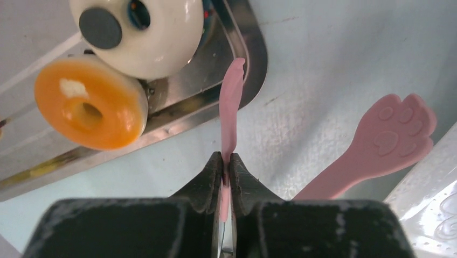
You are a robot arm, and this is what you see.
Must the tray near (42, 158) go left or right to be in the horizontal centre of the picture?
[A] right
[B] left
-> A
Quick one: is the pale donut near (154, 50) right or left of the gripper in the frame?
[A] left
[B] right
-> A
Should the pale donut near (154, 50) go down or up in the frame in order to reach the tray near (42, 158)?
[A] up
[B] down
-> B
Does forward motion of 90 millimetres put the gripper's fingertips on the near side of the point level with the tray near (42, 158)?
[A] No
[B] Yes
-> A
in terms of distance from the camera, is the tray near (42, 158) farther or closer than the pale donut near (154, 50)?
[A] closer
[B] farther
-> B
